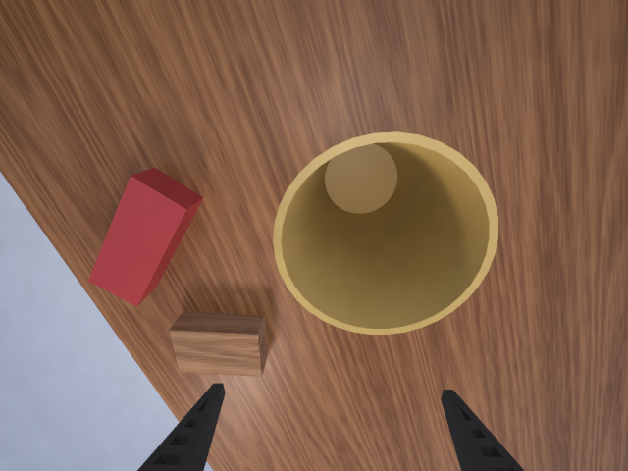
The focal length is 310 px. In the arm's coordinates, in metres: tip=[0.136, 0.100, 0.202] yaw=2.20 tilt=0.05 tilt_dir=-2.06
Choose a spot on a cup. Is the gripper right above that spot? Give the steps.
Cup: at (386, 233)
Going straight down, the gripper lands at: (333, 261)
Error right in the picture ≈ 0.031 m
Error up in the picture ≈ 0.041 m
Picture right, in the arm's axes = (cos(yaw), sin(yaw)) = (cos(2.20), sin(2.20)) = (-0.589, 0.808)
Picture up, in the arm's axes = (-sin(yaw), cos(yaw)) = (-0.808, -0.589)
Move = error right × picture right + error up × picture up = 0.031 × (-0.589, 0.808) + 0.041 × (-0.808, -0.589) = (-0.051, 0.001) m
New position = tip + move = (0.136, 0.100) + (-0.051, 0.001) = (0.085, 0.101) m
Length of the move = √((-0.051)² + 0.001²) = 0.051 m
Lined up (within 0.02 m)? 0.051 ≥ 0.02, so no
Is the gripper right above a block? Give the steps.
Block: at (220, 343)
Going straight down, the gripper lands at: (333, 261)
Error right in the picture ≈ -0.091 m
Error up in the picture ≈ -0.064 m
Picture right, in the arm's axes = (cos(yaw), sin(yaw)) = (cos(2.20), sin(2.20)) = (-0.589, 0.808)
Picture up, in the arm's axes = (-sin(yaw), cos(yaw)) = (-0.808, -0.589)
Move = error right × picture right + error up × picture up = -0.091 × (-0.589, 0.808) + (-0.064) × (-0.808, -0.589) = (0.105, -0.036) m
New position = tip + move = (0.136, 0.100) + (0.105, -0.036) = (0.241, 0.064) m
Length of the move = √(0.105² + (-0.036)²) = 0.111 m
Lined up (within 0.02 m)? 0.111 ≥ 0.02, so no
